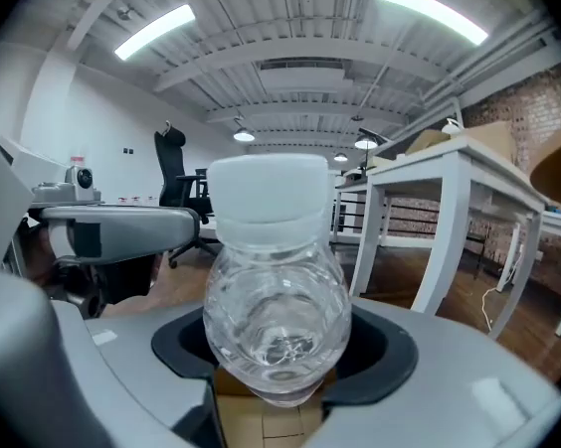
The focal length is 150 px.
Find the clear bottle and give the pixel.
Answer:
[275,309]

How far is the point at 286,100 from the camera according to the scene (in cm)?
321.4

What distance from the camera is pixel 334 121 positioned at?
4.029m

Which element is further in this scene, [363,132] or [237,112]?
[237,112]

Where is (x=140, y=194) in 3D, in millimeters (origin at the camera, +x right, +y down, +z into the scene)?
(-2644, -555, 2186)

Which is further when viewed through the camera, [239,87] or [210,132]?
[210,132]

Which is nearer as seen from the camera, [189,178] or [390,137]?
[189,178]

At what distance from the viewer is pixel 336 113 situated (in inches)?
122.31

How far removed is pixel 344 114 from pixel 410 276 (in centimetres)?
382.6

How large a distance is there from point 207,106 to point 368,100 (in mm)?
4285

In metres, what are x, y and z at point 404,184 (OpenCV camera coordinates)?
(0.482, -0.153, 0.475)

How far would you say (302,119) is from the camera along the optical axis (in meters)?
4.110

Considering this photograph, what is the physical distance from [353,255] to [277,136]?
5302 mm

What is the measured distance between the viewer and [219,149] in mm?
4616

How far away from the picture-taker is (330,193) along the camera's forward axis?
0.832 meters

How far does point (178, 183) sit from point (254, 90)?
10.759 feet

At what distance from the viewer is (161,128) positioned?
235.7cm

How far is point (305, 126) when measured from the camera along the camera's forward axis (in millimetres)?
4623
